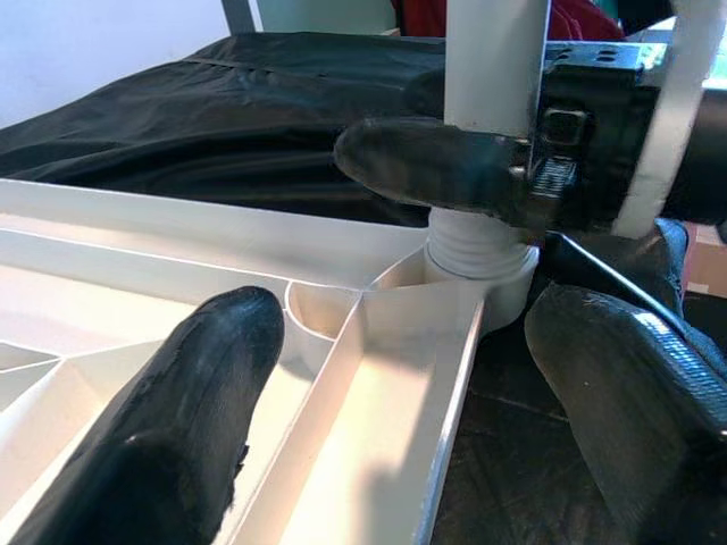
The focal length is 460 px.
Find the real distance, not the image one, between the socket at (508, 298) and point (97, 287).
0.233 meters.
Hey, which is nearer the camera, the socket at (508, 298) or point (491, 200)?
Point (491, 200).
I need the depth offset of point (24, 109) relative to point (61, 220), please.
0.207 meters.
